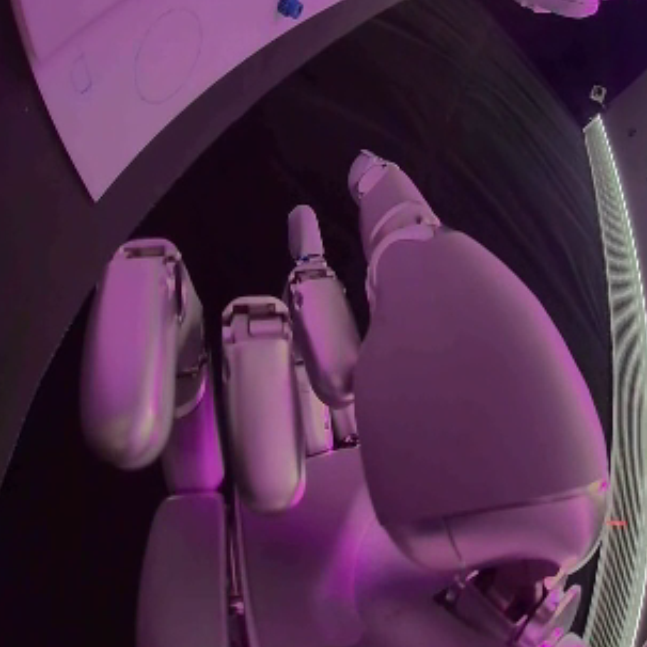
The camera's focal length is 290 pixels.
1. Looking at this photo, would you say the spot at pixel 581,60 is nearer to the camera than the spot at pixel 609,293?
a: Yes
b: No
b: No
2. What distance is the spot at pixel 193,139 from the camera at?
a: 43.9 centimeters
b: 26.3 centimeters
b: 26.3 centimeters
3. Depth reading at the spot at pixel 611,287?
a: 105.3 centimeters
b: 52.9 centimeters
a: 105.3 centimeters
